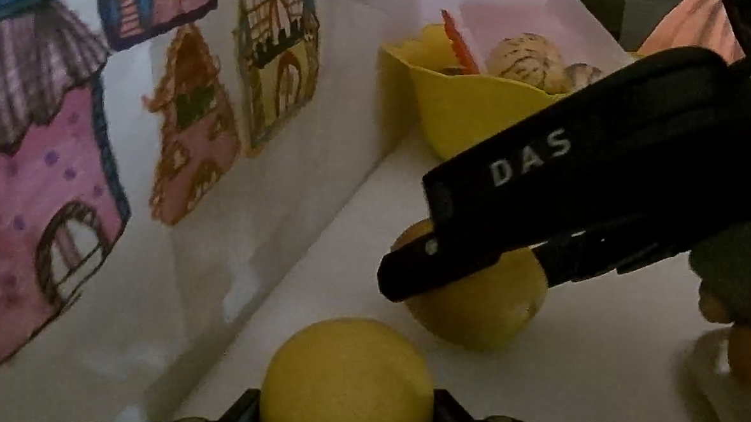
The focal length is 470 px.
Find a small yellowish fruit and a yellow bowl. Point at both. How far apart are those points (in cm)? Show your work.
Small yellowish fruit: at (346, 397), depth: about 11.9 cm
Yellow bowl: at (463, 110), depth: about 29.7 cm
Gap across the image: about 16.6 cm
Depth gap = 29.7 - 11.9 = 17.8 cm
Distance = sqrt(gap across the image^2 + depth gap^2) = sqrt(16.6^2 + 17.8^2) = 24.3 cm
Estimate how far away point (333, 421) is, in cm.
11.8
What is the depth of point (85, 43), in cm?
8.7
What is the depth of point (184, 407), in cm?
17.8
